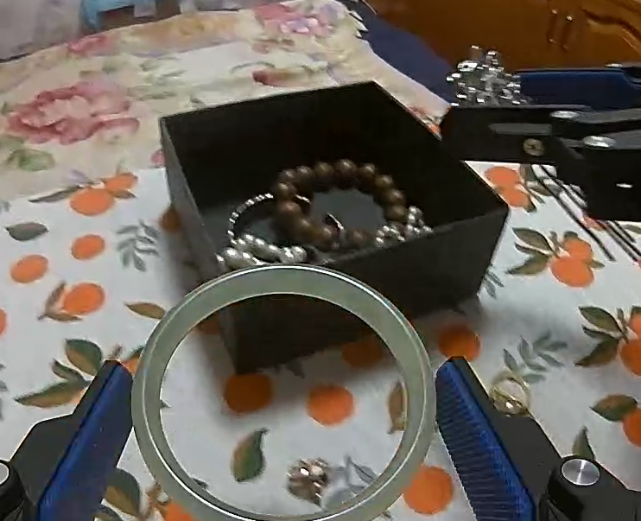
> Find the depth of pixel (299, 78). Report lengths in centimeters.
Looks like 107.7 cm.
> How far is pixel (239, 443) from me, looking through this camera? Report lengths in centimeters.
About 19.8 cm.
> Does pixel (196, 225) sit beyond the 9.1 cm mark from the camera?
yes
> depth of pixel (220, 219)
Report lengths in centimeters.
Roughly 28.6 cm.
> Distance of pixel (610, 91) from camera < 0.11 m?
no
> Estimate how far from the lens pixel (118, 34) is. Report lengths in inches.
Close to 47.3 in.
